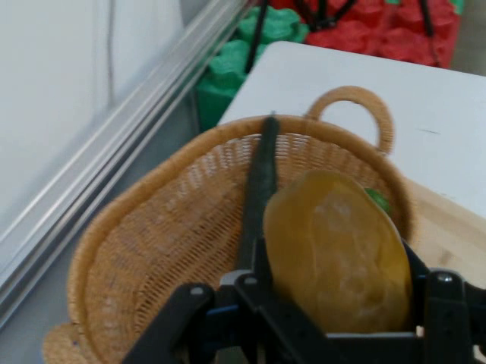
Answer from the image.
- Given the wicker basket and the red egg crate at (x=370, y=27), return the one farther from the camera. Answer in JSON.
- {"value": "red egg crate"}
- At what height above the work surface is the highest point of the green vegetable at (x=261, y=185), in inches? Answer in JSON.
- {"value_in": 4.3}
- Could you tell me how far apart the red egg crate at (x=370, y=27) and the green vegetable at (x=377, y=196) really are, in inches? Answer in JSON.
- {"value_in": 29.8}
